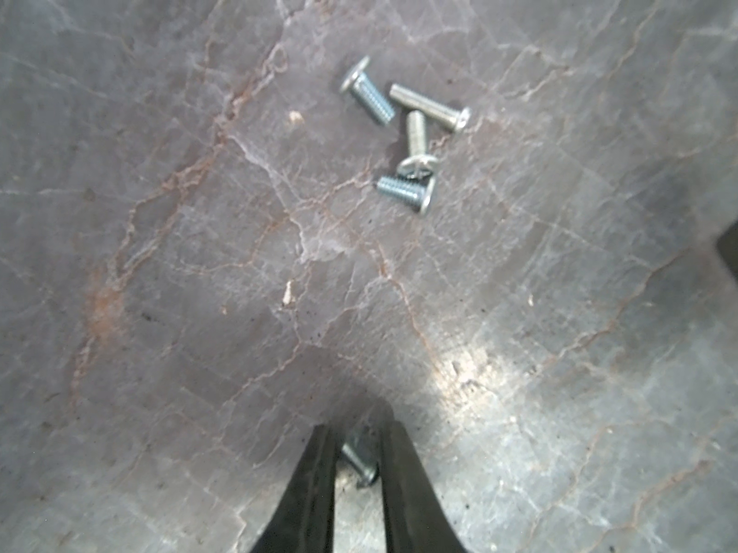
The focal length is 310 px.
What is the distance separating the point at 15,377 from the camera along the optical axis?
0.289ft

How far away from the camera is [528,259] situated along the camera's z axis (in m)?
0.095

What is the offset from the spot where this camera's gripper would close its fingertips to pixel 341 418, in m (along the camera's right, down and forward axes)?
(-0.004, -0.007, 0.000)

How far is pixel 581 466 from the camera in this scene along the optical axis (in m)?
0.104

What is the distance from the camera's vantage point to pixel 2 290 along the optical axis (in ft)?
0.278

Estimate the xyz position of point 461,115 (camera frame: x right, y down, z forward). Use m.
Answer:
(0.025, -0.041, 0.084)

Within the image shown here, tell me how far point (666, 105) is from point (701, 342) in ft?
0.224

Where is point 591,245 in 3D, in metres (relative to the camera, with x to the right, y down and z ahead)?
(0.066, -0.009, 0.096)

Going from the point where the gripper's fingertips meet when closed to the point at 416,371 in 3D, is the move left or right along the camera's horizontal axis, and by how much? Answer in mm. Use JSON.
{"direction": "right", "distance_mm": 19}

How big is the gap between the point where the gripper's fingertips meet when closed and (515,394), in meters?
0.052

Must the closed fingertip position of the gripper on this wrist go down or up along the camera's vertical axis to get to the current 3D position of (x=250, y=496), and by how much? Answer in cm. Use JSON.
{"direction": "down", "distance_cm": 1.7}

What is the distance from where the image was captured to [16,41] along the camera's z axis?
0.077 m

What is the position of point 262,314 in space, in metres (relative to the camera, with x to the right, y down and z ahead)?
(-0.032, 0.010, 0.091)

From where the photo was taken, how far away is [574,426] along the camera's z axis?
0.336 ft

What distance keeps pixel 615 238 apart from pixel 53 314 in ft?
0.551

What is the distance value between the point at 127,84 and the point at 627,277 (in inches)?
6.05

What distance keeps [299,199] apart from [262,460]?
0.252ft

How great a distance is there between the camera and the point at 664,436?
105mm

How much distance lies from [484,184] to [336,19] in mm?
60

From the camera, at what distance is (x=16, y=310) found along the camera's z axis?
8.6 centimetres

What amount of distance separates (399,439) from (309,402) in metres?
0.029

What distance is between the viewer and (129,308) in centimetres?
8.8
